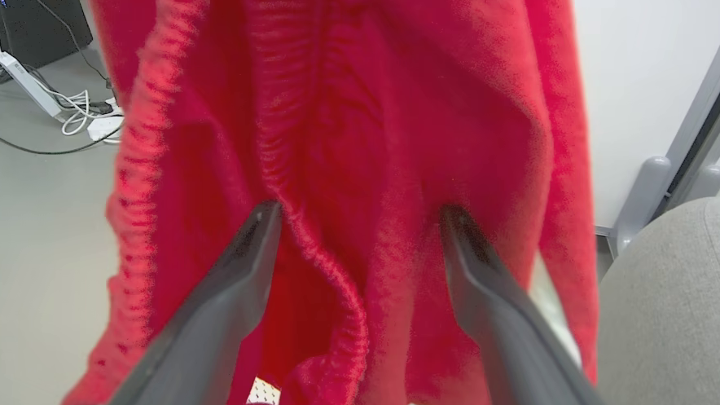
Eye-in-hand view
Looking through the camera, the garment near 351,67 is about 4 inches away.
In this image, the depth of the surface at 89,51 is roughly 69 inches.
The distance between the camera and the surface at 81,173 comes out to 39 inches.
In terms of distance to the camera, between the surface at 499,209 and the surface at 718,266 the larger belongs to the surface at 718,266.
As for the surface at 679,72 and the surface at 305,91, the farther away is the surface at 679,72.
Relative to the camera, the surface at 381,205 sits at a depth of 4 inches.
